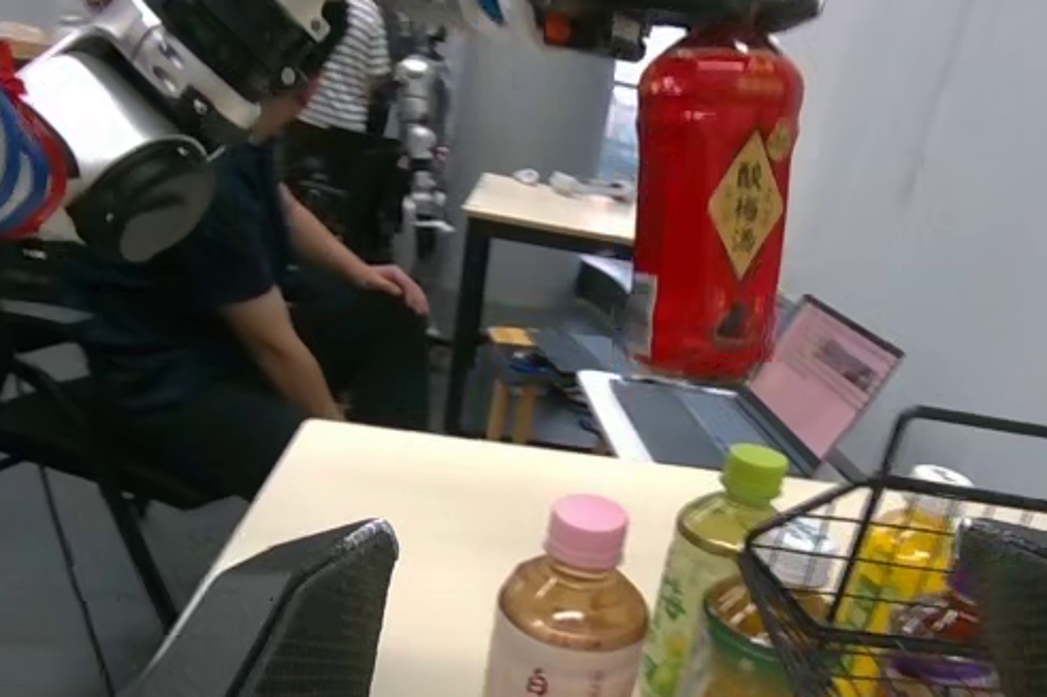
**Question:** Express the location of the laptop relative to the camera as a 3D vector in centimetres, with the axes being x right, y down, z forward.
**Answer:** 30.1, -14.5, 119.1

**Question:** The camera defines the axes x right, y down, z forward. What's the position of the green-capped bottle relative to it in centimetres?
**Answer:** 4.6, 2.6, 40.5

